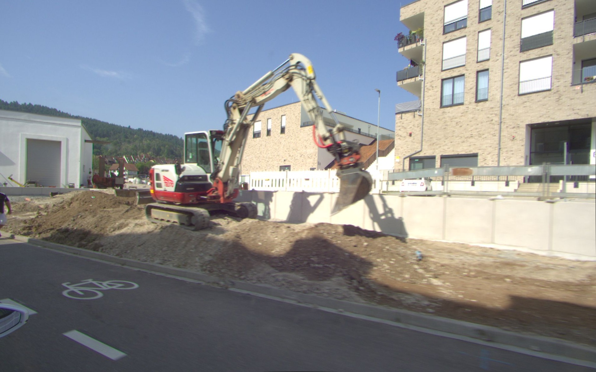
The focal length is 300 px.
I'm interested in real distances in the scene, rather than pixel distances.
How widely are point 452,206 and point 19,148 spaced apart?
32.2 m

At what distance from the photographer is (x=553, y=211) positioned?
6.25 metres

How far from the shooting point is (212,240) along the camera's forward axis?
264 inches

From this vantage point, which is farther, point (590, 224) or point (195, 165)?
point (195, 165)

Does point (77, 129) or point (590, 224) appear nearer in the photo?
point (590, 224)

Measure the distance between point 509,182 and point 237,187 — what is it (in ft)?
60.2

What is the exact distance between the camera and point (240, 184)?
944cm

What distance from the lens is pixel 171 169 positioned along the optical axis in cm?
810

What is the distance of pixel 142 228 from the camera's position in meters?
8.16

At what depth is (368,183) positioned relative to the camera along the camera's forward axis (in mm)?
6144

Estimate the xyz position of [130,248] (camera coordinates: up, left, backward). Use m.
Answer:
(-1.33, 4.09, -7.40)

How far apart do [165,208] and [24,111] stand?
25819 mm

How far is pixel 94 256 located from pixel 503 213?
31.6 feet

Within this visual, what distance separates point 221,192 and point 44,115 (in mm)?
26959

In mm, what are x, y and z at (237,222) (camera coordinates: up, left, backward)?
(-811, 1662, -8333)

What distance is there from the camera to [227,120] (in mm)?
7813

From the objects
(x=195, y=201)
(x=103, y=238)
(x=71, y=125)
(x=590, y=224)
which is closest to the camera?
(x=590, y=224)

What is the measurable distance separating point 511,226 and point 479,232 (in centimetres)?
63

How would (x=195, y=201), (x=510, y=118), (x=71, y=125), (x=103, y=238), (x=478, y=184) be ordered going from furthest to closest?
(x=71, y=125), (x=510, y=118), (x=478, y=184), (x=103, y=238), (x=195, y=201)

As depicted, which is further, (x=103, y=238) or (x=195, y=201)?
(x=103, y=238)

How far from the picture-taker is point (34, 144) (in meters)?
25.9

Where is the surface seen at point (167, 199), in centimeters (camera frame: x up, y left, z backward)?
(-21, 356, -829)

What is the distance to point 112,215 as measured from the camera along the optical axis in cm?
1051
